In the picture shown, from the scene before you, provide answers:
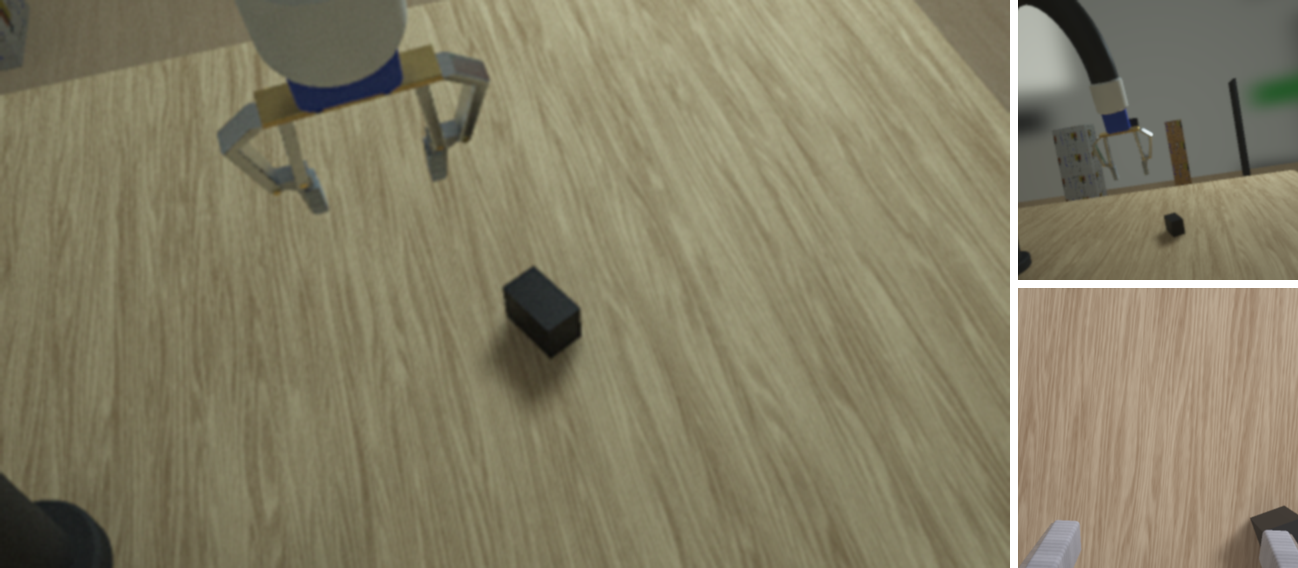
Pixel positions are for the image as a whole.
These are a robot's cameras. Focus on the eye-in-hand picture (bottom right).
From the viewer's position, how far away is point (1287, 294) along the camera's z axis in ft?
0.780

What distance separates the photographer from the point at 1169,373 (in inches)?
9.49

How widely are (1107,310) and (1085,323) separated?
0.79 inches

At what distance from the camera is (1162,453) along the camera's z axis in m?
0.241

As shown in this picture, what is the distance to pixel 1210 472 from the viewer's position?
0.784 feet

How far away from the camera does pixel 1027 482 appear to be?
245mm

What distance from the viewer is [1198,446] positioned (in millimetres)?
240

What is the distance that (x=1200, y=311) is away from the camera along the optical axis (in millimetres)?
241

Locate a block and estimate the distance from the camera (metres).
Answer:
(1288, 524), 0.203 metres

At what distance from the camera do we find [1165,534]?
0.240m

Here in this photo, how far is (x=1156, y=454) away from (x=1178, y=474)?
0.023 meters

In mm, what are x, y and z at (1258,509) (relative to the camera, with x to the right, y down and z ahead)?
(77, 62, 237)

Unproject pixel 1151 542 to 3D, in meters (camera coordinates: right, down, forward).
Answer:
(-0.005, 0.088, 0.240)
